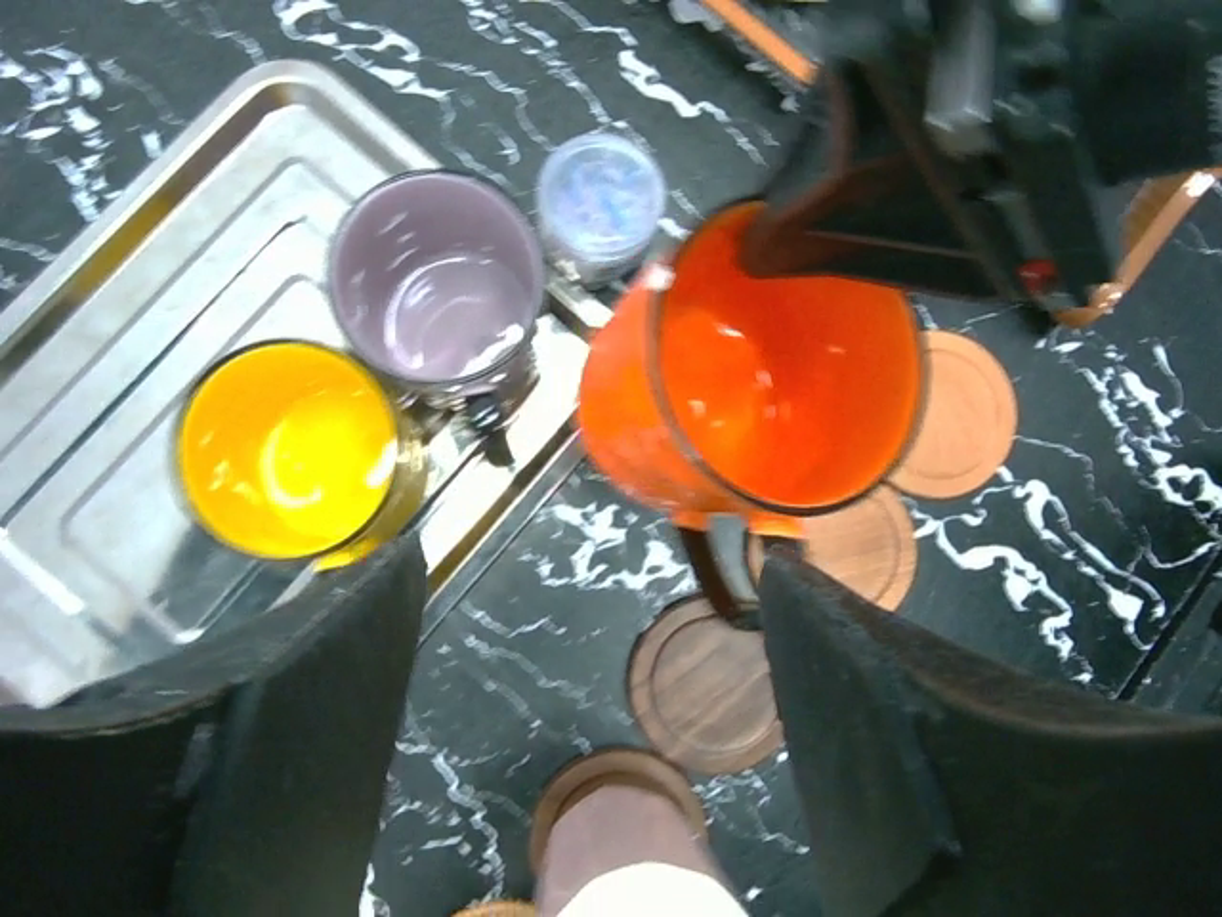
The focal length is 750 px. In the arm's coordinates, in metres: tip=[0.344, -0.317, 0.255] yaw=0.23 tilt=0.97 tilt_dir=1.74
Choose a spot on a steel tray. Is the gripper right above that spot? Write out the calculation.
Steel tray: at (201, 266)
Where the gripper would land: (550, 546)
Offset right in the image: about -0.181 m
Offset up in the image: about 0.140 m
Image right, in the arm's axes = (cos(yaw), sin(yaw)) = (cos(0.23), sin(0.23)) = (0.974, 0.228)
Image up, in the arm's axes = (-sin(yaw), cos(yaw)) = (-0.228, 0.974)
Move = offset right * image right + offset up * image up = -0.181 * (0.974, 0.228) + 0.140 * (-0.228, 0.974) = (-0.208, 0.095) m
Target = tip + move = (0.344, -0.317) + (-0.208, 0.095) = (0.136, -0.222) m
Length of the move = sqrt((-0.208)^2 + 0.095^2) = 0.229 m
Lined up (within 0.02 m)? 0.229 >= 0.02, so no
